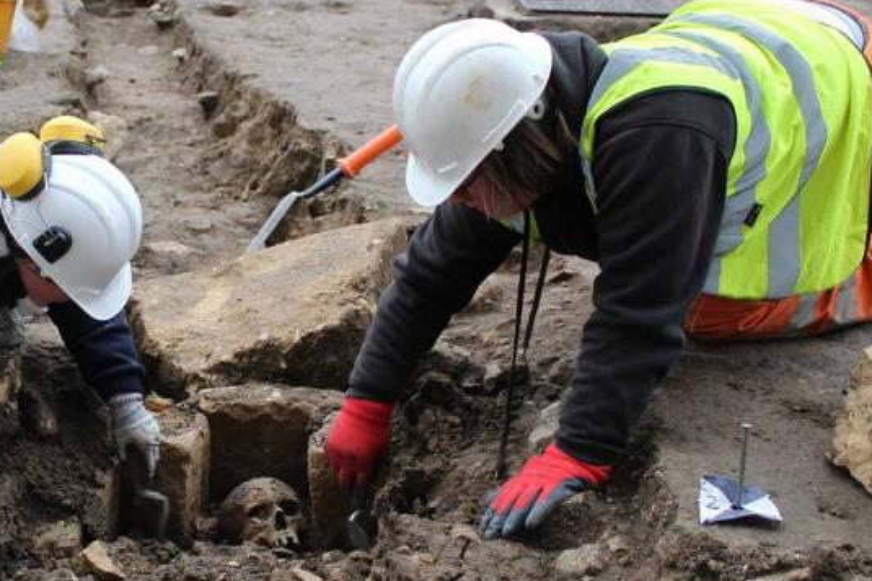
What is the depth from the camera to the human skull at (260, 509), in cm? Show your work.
Edge pixels: (217, 515), (302, 515)
Real size across the line of sight ≈ 22.7 cm
Apparent size = 302 - 217 = 85 px
Focal length ≈ 1430 px
Distance = focal length × real size / apparent size = 1430 × 22.7 / 85 = 381.9 cm
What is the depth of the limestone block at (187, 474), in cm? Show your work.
Edge pixels: (183, 406), (183, 542)
Real size across the line of sight ≈ 37.1 cm
Apparent size = 542 - 406 = 136 px
Distance = focal length × real size / apparent size = 1430 × 37.1 / 136 = 390.1 cm
